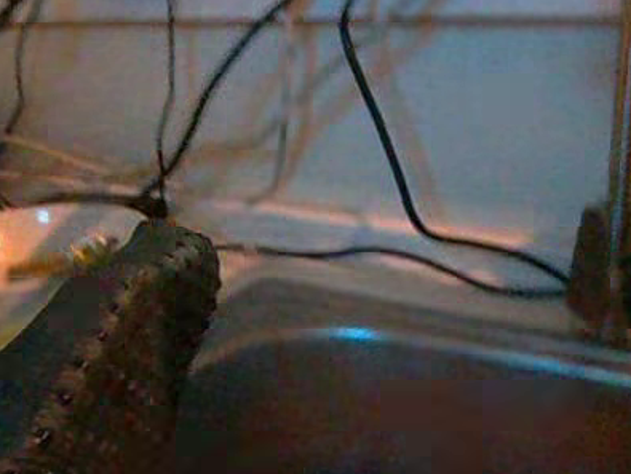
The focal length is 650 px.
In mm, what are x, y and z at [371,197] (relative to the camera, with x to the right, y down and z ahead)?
(46, -33, 517)

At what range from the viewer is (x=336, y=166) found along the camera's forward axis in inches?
20.55

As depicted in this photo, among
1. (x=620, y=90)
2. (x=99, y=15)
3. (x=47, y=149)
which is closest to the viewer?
(x=620, y=90)

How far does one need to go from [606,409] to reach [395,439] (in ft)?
0.469

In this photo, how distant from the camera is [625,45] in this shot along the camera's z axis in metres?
0.339

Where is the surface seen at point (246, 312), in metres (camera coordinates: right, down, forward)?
(-0.048, 0.053, 0.474)

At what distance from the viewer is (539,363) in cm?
39.4

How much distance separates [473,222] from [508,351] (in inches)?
4.35

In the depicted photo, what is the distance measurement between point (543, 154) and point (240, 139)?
0.255 metres

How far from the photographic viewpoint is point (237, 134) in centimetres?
55.2

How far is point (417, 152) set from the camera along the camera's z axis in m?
0.476

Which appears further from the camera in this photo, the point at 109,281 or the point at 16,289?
the point at 16,289

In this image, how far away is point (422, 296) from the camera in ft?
1.562

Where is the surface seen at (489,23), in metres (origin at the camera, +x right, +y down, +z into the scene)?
(0.117, -0.144, 0.413)

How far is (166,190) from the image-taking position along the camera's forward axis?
2.011ft

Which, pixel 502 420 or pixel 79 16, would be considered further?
pixel 79 16

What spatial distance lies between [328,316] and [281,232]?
127 mm

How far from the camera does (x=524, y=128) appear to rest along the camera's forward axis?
0.427 metres

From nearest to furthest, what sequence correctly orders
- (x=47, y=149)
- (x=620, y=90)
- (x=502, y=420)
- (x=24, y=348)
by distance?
(x=24, y=348) → (x=620, y=90) → (x=502, y=420) → (x=47, y=149)

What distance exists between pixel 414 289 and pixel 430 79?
6.18 inches

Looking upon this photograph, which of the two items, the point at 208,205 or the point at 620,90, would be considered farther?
the point at 208,205

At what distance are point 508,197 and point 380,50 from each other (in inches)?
5.55

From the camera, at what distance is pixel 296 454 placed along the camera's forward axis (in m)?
0.459
